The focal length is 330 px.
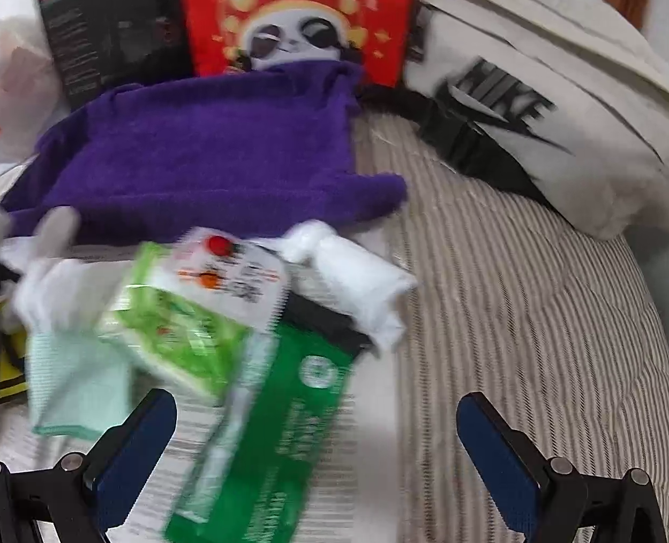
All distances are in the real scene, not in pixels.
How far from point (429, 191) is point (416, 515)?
8.84 inches

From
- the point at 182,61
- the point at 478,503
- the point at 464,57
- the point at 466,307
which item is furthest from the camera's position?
the point at 182,61

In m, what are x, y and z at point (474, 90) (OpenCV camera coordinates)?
(0.128, -0.166, 0.248)

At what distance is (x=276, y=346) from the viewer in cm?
15.6

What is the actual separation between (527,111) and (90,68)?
485mm

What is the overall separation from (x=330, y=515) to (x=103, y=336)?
5.67 inches

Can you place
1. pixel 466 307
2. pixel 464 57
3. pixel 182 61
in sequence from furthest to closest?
1. pixel 182 61
2. pixel 464 57
3. pixel 466 307

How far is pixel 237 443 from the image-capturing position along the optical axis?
126 mm

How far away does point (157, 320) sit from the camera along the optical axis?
139mm

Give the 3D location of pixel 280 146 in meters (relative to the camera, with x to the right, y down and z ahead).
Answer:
(-0.045, -0.109, 0.270)

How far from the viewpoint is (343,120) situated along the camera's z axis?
0.805ft

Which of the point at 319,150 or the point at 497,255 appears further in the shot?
the point at 319,150

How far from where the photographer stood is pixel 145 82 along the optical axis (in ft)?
1.02

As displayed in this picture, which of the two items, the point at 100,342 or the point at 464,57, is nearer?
the point at 100,342

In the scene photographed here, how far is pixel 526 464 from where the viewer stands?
0.06 meters

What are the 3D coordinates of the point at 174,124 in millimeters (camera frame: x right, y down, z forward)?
(-167, -160, 298)

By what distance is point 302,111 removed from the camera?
1.002 ft

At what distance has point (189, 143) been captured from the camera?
0.901 feet

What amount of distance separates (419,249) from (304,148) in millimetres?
131

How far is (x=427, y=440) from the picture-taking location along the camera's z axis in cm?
14.4

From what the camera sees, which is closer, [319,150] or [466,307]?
[466,307]

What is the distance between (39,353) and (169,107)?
30.5cm

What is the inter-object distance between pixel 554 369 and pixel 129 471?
0.725 ft
